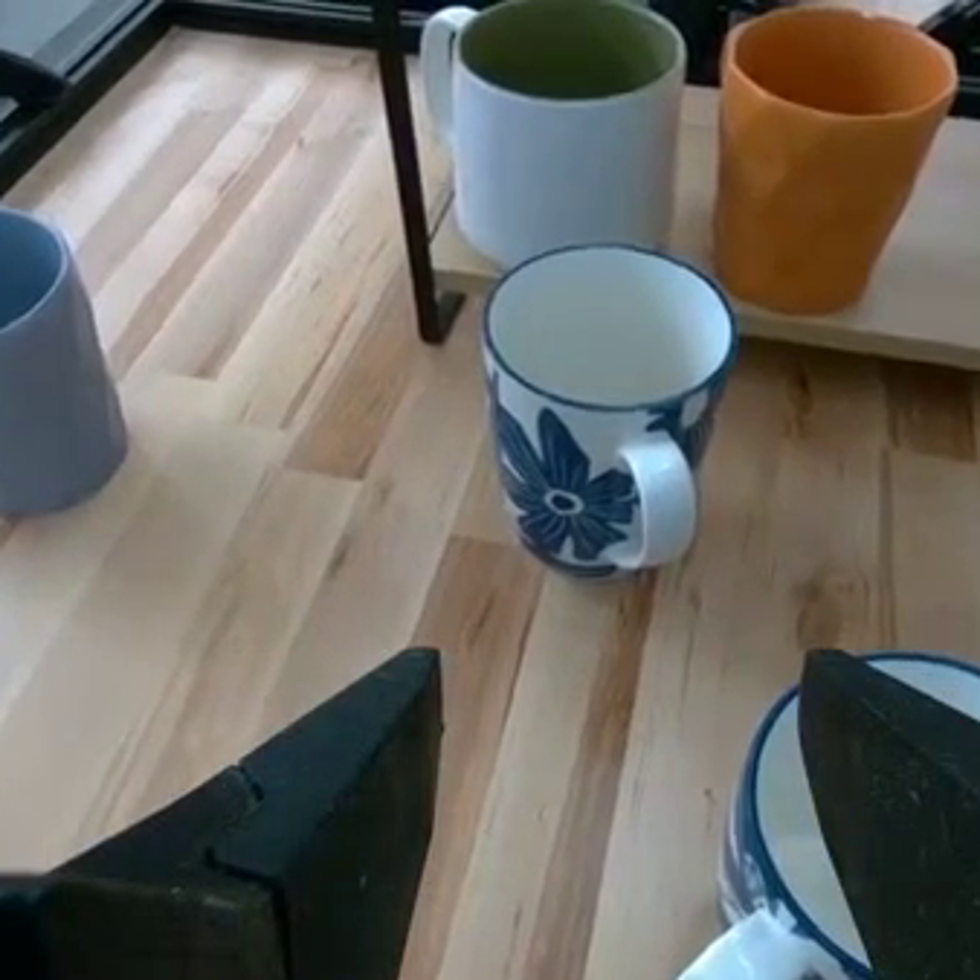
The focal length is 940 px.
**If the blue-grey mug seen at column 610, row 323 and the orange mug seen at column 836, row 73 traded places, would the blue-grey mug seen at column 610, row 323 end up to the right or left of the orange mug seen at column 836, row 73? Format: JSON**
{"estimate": "right"}

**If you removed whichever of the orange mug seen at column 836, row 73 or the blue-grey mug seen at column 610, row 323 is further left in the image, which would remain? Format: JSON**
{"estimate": "the orange mug"}

